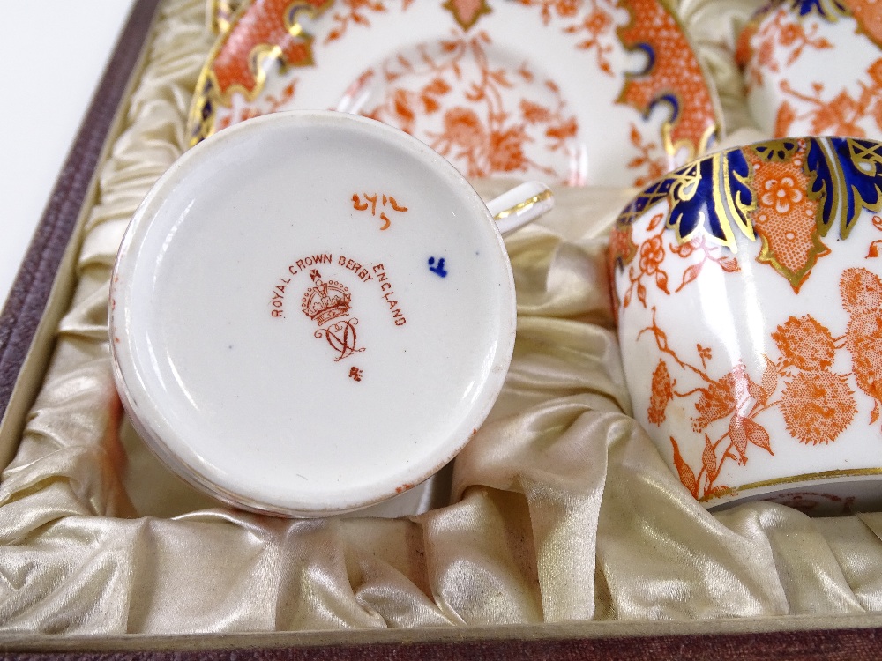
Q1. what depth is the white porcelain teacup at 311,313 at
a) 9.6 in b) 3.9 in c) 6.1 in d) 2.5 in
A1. c)

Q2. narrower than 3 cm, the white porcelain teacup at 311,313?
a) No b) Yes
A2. a)

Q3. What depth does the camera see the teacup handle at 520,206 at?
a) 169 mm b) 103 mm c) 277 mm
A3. a)

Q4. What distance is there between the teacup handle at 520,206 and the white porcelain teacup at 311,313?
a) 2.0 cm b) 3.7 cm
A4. b)

